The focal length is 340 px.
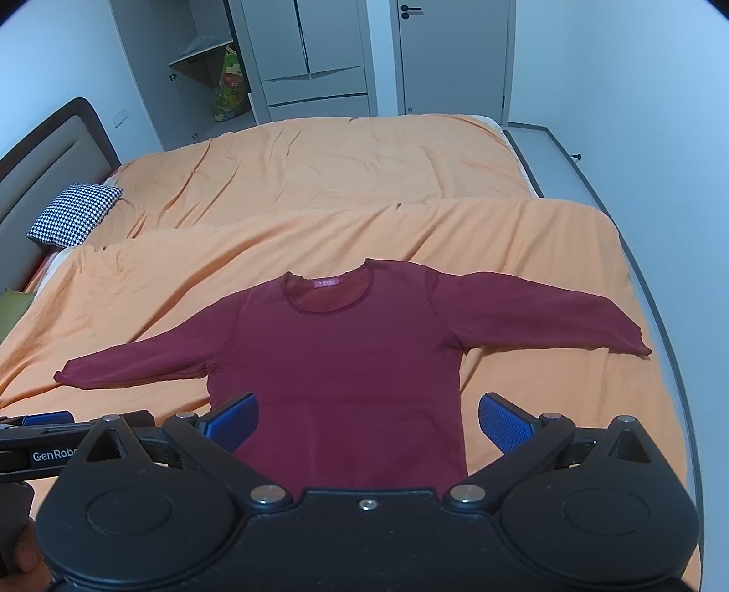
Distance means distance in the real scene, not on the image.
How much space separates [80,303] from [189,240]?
368mm

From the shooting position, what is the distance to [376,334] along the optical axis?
568mm

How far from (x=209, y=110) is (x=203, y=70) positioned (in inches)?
17.32

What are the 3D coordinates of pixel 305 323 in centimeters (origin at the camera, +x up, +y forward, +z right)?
(-1.9, 59.2, -12.1)

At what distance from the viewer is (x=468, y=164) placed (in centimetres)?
104.9

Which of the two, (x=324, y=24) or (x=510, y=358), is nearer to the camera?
(x=510, y=358)

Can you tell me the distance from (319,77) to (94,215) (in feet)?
6.043

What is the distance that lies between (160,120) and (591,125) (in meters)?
3.125

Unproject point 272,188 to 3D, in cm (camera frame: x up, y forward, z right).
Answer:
(42.3, 108.5, -35.1)

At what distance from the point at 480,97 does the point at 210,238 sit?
235.3 centimetres

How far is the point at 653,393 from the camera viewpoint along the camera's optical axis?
42.4cm

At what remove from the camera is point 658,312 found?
3.913 ft

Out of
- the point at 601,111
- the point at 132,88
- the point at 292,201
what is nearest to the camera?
the point at 292,201

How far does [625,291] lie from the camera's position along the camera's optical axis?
587mm

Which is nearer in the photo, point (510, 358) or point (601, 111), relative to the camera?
point (510, 358)

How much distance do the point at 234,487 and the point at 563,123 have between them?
103.46 inches

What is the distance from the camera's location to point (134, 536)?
0.038 metres

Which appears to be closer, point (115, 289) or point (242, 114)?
point (115, 289)

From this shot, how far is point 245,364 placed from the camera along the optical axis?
1.798 ft

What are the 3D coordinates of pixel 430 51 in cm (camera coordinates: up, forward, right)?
(186.5, 190.8, 39.4)

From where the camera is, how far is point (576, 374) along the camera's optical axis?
1.551ft

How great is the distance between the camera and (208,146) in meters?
1.400

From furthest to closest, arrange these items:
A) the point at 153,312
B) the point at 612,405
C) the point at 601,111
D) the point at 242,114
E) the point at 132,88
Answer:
the point at 242,114 → the point at 132,88 → the point at 601,111 → the point at 153,312 → the point at 612,405
